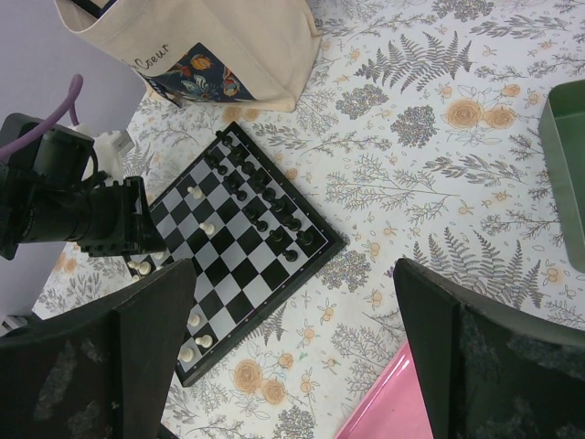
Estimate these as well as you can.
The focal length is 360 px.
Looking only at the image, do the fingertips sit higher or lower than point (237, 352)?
higher
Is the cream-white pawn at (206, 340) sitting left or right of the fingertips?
left
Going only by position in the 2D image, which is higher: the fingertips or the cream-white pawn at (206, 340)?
the fingertips
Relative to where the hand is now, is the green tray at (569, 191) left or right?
right
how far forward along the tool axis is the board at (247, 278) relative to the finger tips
0.169 metres
